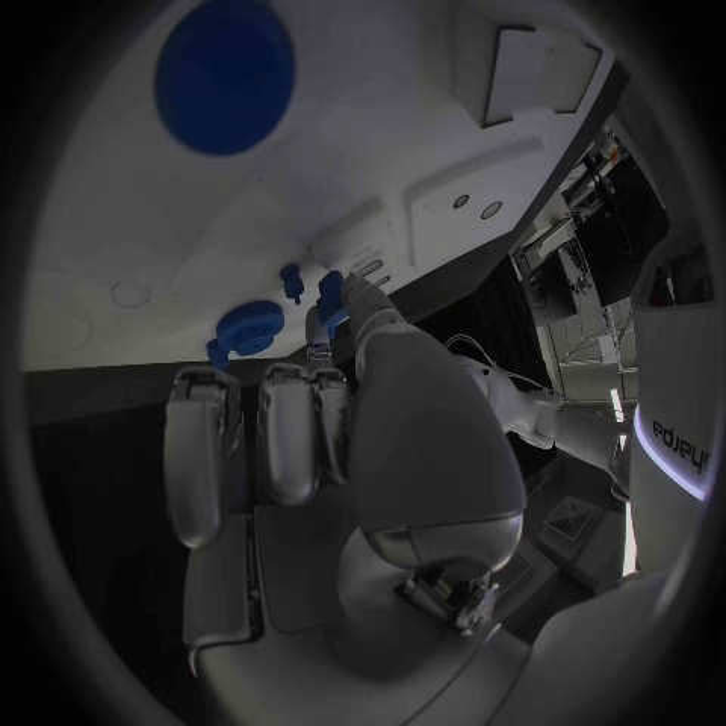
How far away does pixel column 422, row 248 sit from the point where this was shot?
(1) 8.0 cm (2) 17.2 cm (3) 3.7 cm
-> 2
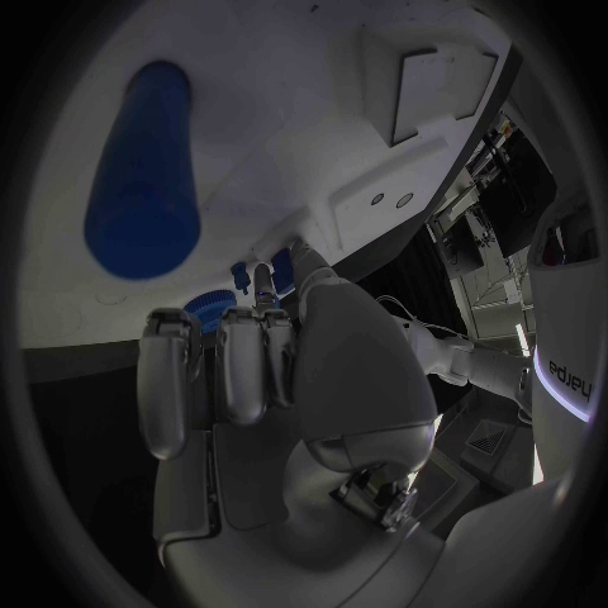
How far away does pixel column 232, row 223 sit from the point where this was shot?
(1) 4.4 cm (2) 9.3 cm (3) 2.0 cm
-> 2
